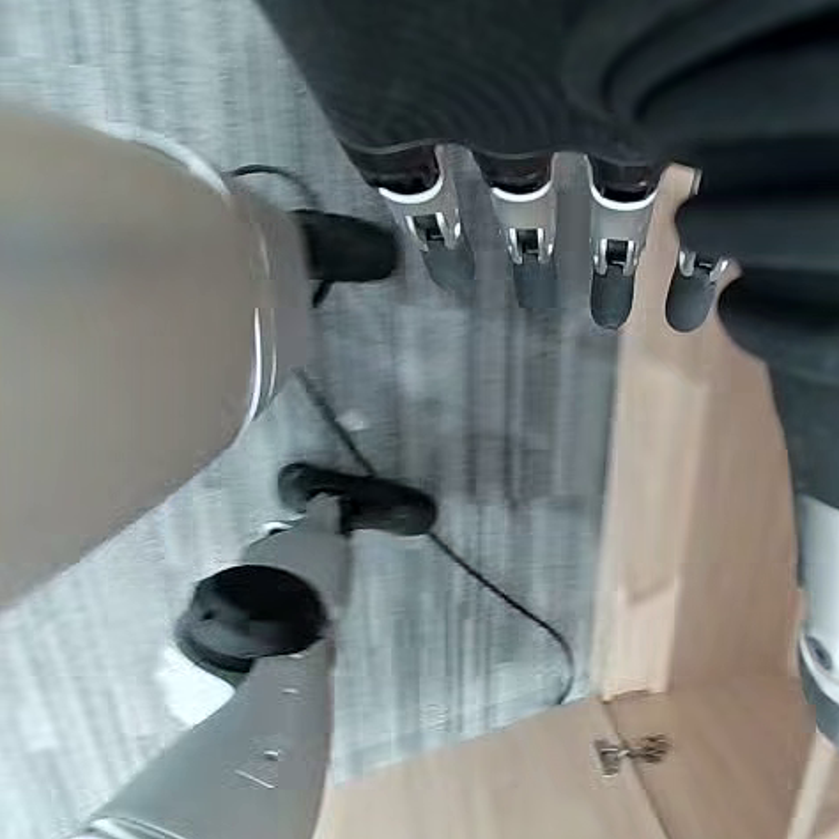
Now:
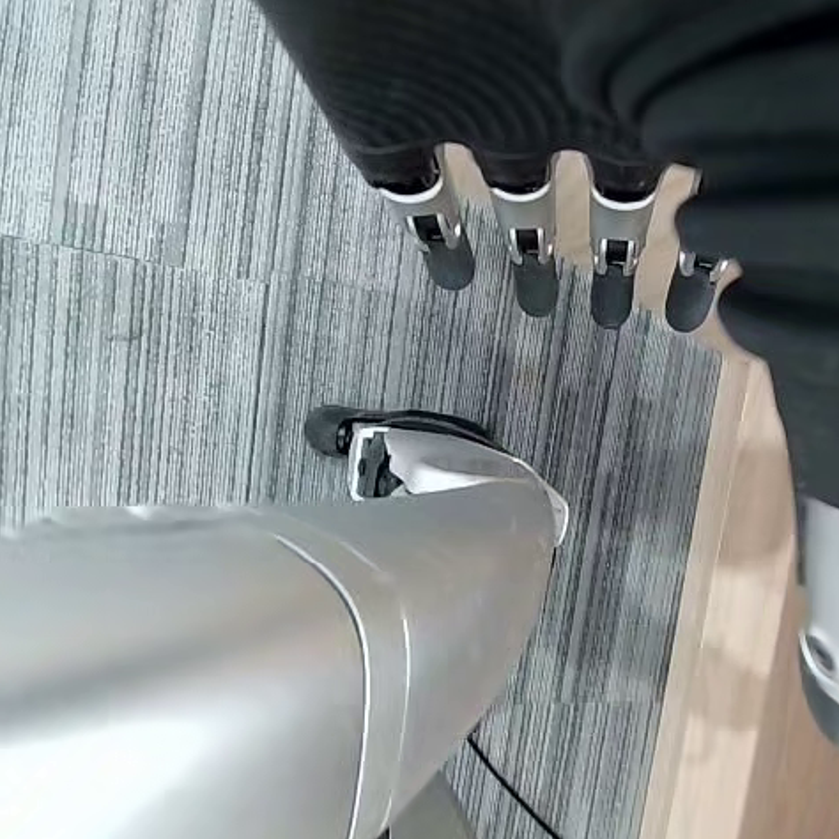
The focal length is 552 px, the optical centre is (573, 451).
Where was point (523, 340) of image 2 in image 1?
hidden
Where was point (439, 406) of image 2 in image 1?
[337, 205]
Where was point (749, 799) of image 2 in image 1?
[688, 564]
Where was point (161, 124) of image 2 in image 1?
out of view
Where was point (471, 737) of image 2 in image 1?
[431, 532]
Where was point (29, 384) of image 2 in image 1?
out of view
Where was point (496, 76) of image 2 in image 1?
on the gripper
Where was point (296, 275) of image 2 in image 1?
[144, 57]
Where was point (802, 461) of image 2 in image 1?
on the gripper
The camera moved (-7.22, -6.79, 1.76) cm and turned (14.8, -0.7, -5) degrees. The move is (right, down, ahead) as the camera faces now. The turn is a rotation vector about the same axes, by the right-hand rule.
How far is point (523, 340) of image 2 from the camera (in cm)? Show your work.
Match in image 1: hidden, so can't triangulate
Depth by eye: about 61.8 cm
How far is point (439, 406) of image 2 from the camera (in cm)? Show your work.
Match in image 1: (337, 205)
Lens distortion: small
With the camera's turn undone = (337, 205) rotated by (-14.8, 0.7, 5) degrees = (378, 345)
Parallax in x = 378 - 439 = -61 px
Pixels from centre = 378 - 573 = -195 px
Depth = (focal length * move right - pixels from centre * move ahead) / parallax = (552 * (-7.22) - (-195) * 1.76) / (-61) = (-3985.44 - (-343.2)) / (-61) = -3642.24 / (-61) = 59.7 cm
